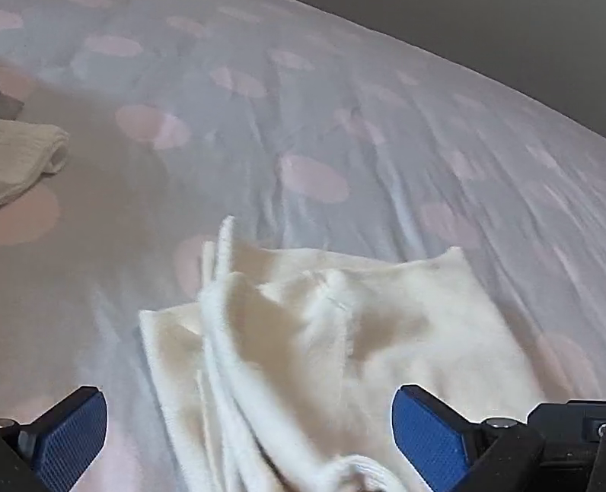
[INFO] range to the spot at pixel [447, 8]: 193 cm
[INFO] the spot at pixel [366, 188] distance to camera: 53 cm
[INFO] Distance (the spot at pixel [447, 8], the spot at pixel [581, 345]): 178 cm
